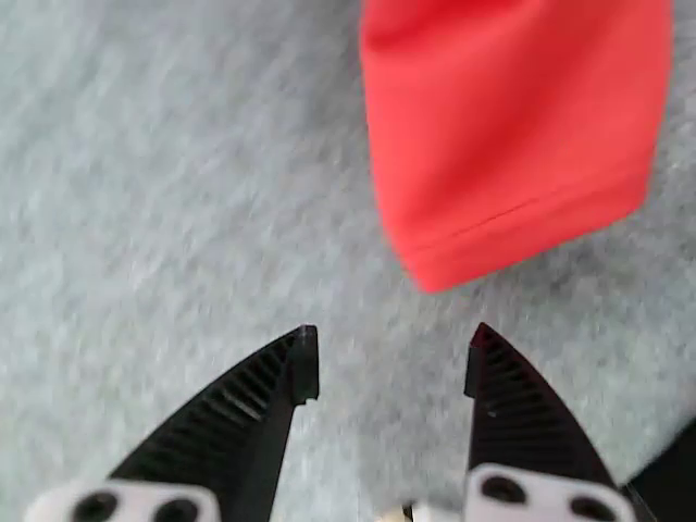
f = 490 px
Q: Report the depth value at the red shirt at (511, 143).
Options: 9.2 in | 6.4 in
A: 6.4 in
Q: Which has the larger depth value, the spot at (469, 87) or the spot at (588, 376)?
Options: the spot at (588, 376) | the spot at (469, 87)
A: the spot at (588, 376)
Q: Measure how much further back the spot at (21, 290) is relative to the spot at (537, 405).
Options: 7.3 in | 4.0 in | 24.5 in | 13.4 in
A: 4.0 in
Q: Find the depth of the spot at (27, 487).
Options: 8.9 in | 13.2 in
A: 8.9 in
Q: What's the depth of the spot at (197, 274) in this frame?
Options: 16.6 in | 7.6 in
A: 7.6 in
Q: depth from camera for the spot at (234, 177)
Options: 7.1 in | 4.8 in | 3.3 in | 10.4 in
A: 7.1 in
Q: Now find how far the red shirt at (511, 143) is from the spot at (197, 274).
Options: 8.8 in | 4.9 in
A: 4.9 in
